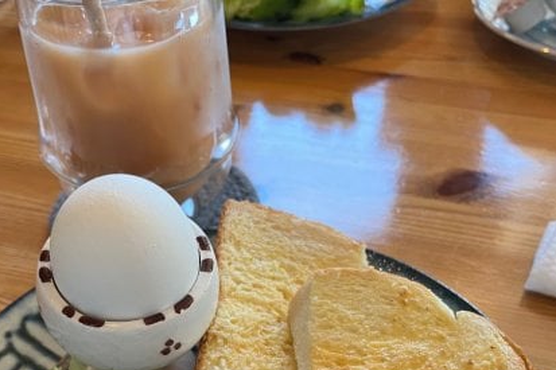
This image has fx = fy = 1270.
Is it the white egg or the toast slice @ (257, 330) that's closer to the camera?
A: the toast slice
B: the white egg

B

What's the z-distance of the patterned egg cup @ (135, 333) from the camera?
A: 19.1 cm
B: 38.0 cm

B

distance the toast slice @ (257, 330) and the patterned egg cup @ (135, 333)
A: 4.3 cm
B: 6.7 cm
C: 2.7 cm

B

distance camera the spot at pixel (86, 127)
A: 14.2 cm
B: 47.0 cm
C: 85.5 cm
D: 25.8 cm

B

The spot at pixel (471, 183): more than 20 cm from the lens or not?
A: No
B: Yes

B

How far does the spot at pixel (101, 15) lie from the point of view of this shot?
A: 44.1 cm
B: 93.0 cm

A

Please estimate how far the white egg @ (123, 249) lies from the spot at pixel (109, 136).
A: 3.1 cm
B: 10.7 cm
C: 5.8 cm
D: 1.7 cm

B

